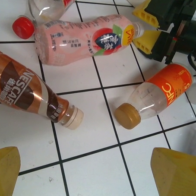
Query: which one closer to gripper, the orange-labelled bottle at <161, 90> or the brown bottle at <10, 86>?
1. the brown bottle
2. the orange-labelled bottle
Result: 1.
